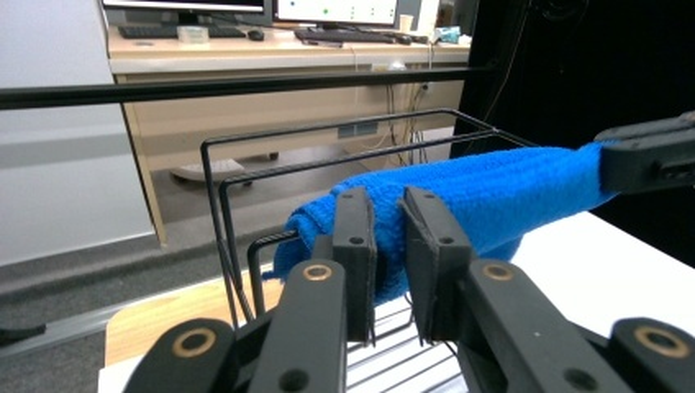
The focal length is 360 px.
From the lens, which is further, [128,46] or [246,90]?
[128,46]

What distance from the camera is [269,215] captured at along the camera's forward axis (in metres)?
1.670

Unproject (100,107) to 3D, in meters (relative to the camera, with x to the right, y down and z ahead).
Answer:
(-0.766, -0.278, 1.094)

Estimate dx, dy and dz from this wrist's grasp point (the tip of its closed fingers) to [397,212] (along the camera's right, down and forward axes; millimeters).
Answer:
(5, -3, -11)

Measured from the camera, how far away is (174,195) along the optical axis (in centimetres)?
173.2

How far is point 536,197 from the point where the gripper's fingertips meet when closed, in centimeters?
7.4

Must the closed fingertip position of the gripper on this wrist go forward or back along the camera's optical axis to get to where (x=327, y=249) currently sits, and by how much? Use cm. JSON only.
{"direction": "back", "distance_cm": 2.9}

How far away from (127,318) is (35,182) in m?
0.988

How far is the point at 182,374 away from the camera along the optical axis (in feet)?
0.163

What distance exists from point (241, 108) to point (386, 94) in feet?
2.204

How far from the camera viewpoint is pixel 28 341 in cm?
104.6

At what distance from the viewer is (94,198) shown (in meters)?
1.204

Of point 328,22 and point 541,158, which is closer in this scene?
point 541,158

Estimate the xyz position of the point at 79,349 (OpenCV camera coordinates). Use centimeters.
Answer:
(-78.9, 45.0, 103.6)

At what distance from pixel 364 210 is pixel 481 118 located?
1591 millimetres

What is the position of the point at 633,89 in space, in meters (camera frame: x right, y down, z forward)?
(0.981, -0.370, 1.213)

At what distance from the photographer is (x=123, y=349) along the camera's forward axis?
15.40 inches

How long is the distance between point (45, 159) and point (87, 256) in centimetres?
38.7

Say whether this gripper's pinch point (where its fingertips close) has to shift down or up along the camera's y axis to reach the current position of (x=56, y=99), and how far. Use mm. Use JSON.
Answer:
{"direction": "up", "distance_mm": 226}

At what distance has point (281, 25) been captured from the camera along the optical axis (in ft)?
5.375

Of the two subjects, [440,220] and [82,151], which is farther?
[82,151]

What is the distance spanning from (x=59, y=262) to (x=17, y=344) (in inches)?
11.44

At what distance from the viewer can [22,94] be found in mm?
757

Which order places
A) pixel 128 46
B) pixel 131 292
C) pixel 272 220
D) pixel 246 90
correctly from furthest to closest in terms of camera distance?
pixel 272 220 → pixel 131 292 → pixel 128 46 → pixel 246 90

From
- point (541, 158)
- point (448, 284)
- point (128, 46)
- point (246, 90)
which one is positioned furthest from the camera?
point (128, 46)

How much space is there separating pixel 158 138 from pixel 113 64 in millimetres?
277

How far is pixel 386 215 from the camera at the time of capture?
0.101m
